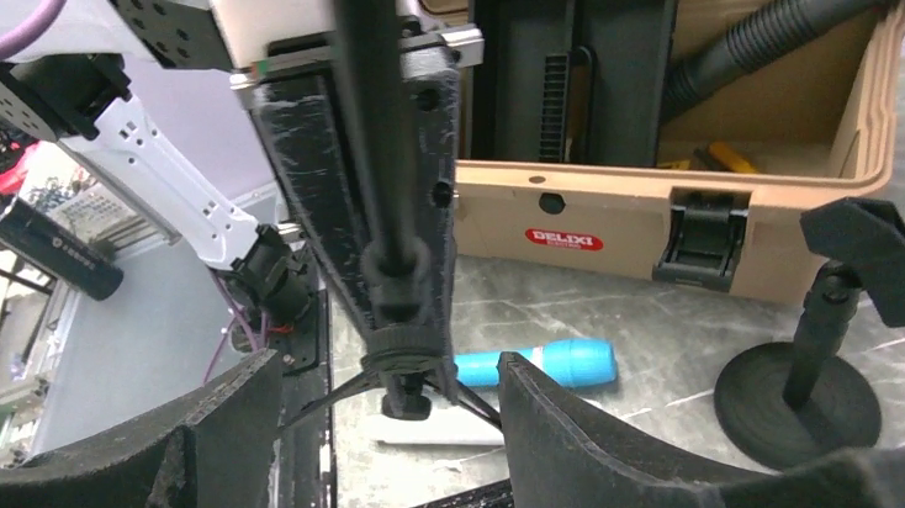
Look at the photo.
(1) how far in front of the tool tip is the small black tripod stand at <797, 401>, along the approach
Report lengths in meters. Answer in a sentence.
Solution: Looking down the gripper's axis, the fingertips are behind the small black tripod stand at <797, 401> by 0.119 meters.
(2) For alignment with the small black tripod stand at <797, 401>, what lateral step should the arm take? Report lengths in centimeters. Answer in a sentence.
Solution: The lateral offset of the small black tripod stand at <797, 401> from the gripper fingertips is 30.4 centimeters to the right.
